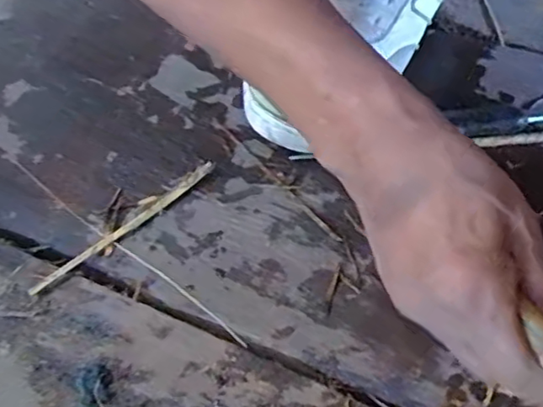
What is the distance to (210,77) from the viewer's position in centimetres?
41.2

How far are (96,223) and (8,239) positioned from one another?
0.051 metres

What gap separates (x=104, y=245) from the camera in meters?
0.348

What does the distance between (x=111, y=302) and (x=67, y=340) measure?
0.029 meters

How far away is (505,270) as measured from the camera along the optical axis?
0.221 metres

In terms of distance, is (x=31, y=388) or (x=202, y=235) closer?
(x=31, y=388)

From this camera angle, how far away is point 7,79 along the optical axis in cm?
43.4

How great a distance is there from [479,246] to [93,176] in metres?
0.246

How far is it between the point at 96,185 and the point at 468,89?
0.793 ft

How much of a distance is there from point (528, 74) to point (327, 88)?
0.649 ft

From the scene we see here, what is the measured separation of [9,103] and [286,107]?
24.3cm

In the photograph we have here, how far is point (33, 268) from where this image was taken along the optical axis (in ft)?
1.134

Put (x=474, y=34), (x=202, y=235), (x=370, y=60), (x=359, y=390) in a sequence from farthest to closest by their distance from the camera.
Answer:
1. (x=474, y=34)
2. (x=202, y=235)
3. (x=359, y=390)
4. (x=370, y=60)

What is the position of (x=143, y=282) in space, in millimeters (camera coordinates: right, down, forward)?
(-70, 43, 336)

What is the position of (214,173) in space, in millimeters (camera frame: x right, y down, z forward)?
(-34, -18, 368)

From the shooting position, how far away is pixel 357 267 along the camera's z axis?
32.4 cm

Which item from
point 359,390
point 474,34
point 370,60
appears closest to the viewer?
point 370,60

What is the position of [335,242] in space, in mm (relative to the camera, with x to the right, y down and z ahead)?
(36, 22, 334)

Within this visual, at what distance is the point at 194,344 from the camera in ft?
1.029

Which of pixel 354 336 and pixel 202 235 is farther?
pixel 202 235

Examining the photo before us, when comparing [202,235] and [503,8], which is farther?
[503,8]

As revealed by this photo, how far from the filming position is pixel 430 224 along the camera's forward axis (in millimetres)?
229

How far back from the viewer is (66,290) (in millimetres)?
339
